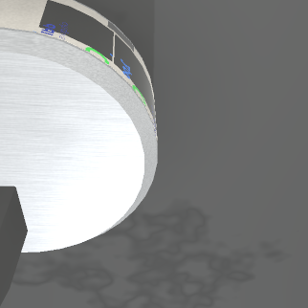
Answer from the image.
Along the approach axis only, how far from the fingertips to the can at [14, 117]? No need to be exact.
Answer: Approx. 2 cm
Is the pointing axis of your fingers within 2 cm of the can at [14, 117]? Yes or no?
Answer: No
